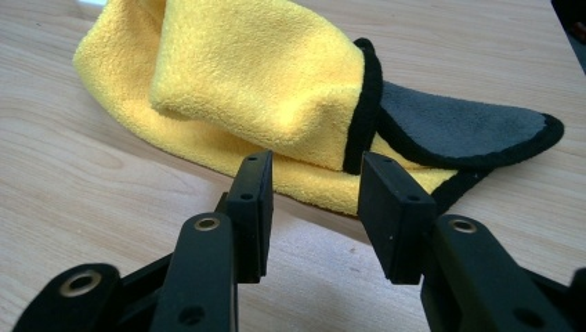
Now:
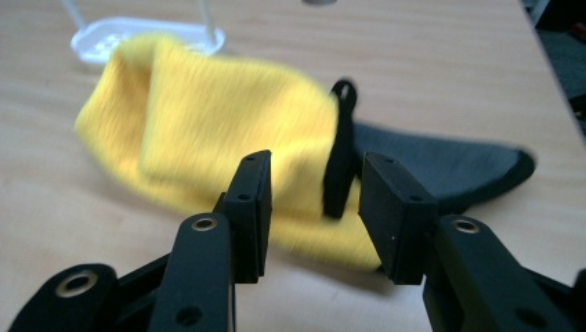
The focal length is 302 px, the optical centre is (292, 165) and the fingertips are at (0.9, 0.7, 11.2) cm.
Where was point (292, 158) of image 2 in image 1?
[317, 101]
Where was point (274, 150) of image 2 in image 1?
[296, 93]
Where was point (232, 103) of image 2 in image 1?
[255, 37]
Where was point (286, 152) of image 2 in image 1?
[310, 96]
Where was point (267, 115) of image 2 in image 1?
[291, 55]
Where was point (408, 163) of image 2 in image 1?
[430, 123]
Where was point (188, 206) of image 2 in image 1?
[198, 151]
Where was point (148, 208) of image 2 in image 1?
[153, 152]
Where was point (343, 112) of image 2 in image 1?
[368, 64]
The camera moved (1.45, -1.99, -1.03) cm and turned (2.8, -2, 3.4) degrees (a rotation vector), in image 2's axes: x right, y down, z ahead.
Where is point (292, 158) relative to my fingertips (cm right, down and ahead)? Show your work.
Same point in image 1: (317, 101)
Lens distortion: small
With the camera's turn undone = (317, 101) rotated by (-2.8, 2, -3.4) degrees = (324, 114)
Disparity in y = 114 - 158 = -44 px
Pixels from centre = 114 - 165 = -51 px
Depth = (focal length * move down - pixels from centre * move ahead) / disparity = (302 * (-1.99) - (-51) * (-1.03)) / (-44) = (-600.98 - 52.53) / (-44) = -653.51 / (-44) = 14.9 cm
Right of the camera = (x - centre x) * depth / focal length = (292 - 292) * 14.9 / 302 = 0.0 cm
Down from the camera = (y - centre y) * depth / focal length = (158 - 165) * 14.9 / 302 = -0.3 cm
Offset = (right, down, depth) - fingertips = (0.0, -0.3, 14.9) - (0.9, 0.7, 11.2) = (-0.9, -1.0, 3.7) cm
Between the fingers? no
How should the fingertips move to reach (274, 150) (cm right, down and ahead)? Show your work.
Same point in image 1: (296, 93)
Lens distortion: small
With the camera's turn undone = (296, 93) rotated by (-2.8, 2, -3.4) degrees = (303, 108)
Disparity in y = 108 - 150 = -42 px
Pixels from centre = 108 - 165 = -57 px
Depth = (focal length * move down - pixels from centre * move ahead) / disparity = (302 * (-1.99) - (-57) * (-1.03)) / (-42) = (-600.98 - 58.71) / (-42) = -659.69 / (-42) = 15.7 cm
Right of the camera = (x - centre x) * depth / focal length = (274 - 292) * 15.7 / 302 = -0.9 cm
Down from the camera = (y - centre y) * depth / focal length = (150 - 165) * 15.7 / 302 = -0.8 cm
Offset = (right, down, depth) - fingertips = (-0.9, -0.8, 15.7) - (0.9, 0.7, 11.2) = (-1.8, -1.5, 4.5) cm
Between the fingers? no
